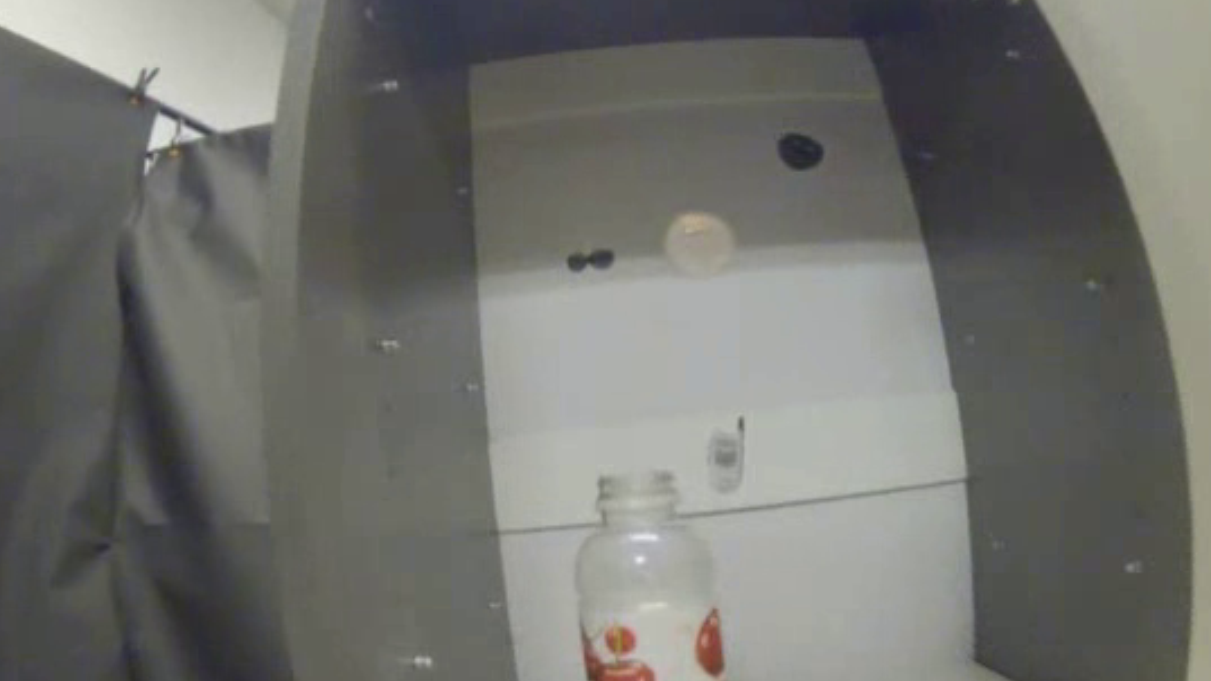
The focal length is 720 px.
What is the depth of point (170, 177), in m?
1.14
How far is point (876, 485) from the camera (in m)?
0.53
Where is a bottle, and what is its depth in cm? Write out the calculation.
Pixel: (650, 628)
Opposite edges: (585, 665), (722, 654)
Size in the image = √((722 - 585)² + (665 - 654)²) = 137 px
Real size ≈ 6.4 cm
Distance from the camera = focal length · real size / size in the image = 720 · 6.4 / 137 = 33.6 cm
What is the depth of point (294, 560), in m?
0.24
